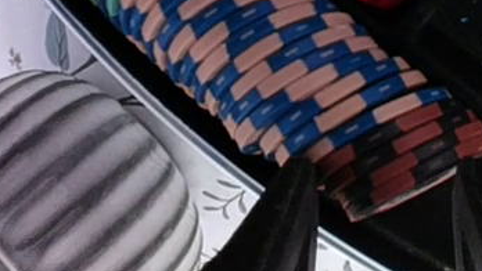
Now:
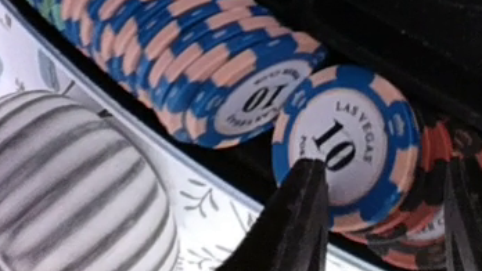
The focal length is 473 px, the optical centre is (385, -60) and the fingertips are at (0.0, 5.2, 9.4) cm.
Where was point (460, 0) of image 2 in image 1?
out of view
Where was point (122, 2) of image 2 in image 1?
[212, 3]
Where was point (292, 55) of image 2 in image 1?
[406, 88]
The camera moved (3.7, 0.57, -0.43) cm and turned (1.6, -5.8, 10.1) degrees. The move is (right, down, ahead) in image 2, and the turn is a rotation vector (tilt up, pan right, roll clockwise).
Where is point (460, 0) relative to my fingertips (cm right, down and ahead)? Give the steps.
In image 1: out of view, so can't triangulate
Estimated depth ≈ 10.9 cm
Right of the camera = (x − centre x) × depth ÷ focal length = (460 − 385) × 10.9 ÷ 473 = 1.7 cm
Down from the camera = (y − centre y) × depth ÷ focal length = (0 − (-60)) × 10.9 ÷ 473 = 1.4 cm
From the fingertips = (right, down, depth) − fingertips = (1.7, 1.4, 10.9) − (0.0, 5.2, 9.4) = (1.7, -3.8, 1.5) cm
Between the fingers? no
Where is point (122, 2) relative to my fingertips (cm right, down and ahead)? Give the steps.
In image 1: (212, 3)
Lens distortion: too large to triangulate
Estimated depth ≈ 9.4 cm
Right of the camera ≈ -5.9 cm
Down from the camera ≈ 1.4 cm
From the fingertips = (right, down, depth) − fingertips = (-5.9, 1.4, 9.4) − (0.0, 5.2, 9.4) = (-5.9, -3.8, 0.0) cm
Between the fingers? no
